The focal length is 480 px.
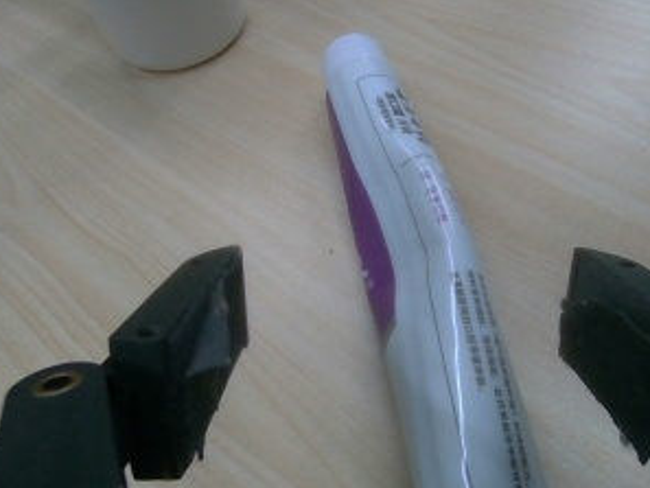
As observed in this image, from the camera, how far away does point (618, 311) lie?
0.251 ft

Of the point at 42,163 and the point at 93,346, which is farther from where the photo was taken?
the point at 42,163

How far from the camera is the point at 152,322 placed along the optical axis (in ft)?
0.226

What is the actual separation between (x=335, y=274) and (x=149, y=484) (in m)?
0.081

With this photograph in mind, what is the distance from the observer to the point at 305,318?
157 mm

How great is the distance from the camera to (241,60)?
240mm

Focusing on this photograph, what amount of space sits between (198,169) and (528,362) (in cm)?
14.7

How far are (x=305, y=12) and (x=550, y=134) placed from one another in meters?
0.147

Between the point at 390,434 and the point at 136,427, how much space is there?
0.084 metres

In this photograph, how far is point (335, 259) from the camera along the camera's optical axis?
0.167 meters

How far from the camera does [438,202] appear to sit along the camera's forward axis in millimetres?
135

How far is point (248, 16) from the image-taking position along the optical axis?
10.29 inches

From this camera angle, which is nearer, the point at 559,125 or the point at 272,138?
the point at 559,125

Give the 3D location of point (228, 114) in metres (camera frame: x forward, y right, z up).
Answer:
(0.219, -0.043, 0.059)

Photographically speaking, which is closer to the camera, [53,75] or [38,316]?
[38,316]

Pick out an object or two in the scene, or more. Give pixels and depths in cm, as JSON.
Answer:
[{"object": "toothpaste tube", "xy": [412, 230], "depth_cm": 13.7}]

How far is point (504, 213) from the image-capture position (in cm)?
16.6

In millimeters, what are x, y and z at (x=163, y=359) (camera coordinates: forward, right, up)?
(65, -21, -15)
